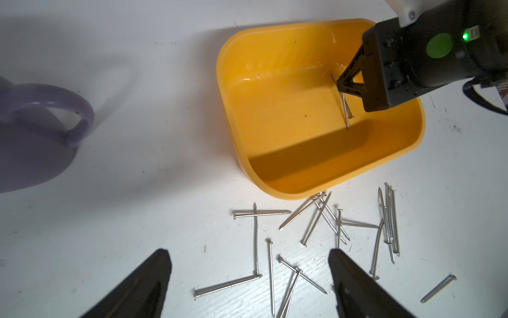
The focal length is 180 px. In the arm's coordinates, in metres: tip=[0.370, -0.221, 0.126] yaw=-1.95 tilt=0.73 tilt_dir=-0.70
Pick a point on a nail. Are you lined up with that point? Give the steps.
Nail: pixel (450, 277)
Spot straight below the gripper: (224, 225)
Error right in the image ≈ 0.347 m
Error up in the image ≈ -0.085 m
Image right, in the arm's axes = (cos(yaw), sin(yaw)) = (cos(-1.95), sin(-1.95)) = (-0.370, -0.929)
Image up, in the arm's axes = (-sin(yaw), cos(yaw)) = (0.929, -0.370)
Move = error right · image right + error up · image up = 0.347 · (-0.370, -0.929) + (-0.085) · (0.929, -0.370) = (-0.207, -0.291) m
Goal = tip + move = (0.370, -0.221) + (-0.207, -0.291) = (0.163, -0.512) m
Distance to move = √((-0.207)² + (-0.291)²) = 0.357 m
Lined up (within 0.02 m)? 0.357 ≥ 0.02, so no
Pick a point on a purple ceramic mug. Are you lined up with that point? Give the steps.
Purple ceramic mug: pixel (41, 158)
Spot straight below the gripper: (224, 225)
Error right in the image ≈ -0.144 m
Error up in the image ≈ 0.056 m
Image right, in the arm's axes = (cos(yaw), sin(yaw)) = (cos(-1.95), sin(-1.95)) = (-0.370, -0.929)
Image up, in the arm's axes = (-sin(yaw), cos(yaw)) = (0.929, -0.370)
Move = error right · image right + error up · image up = -0.144 · (-0.370, -0.929) + 0.056 · (0.929, -0.370) = (0.105, 0.113) m
Goal = tip + move = (0.370, -0.221) + (0.105, 0.113) = (0.475, -0.108) m
Distance to move = √(0.105² + 0.113²) = 0.154 m
Lined up (within 0.02 m)? 0.154 ≥ 0.02, so no
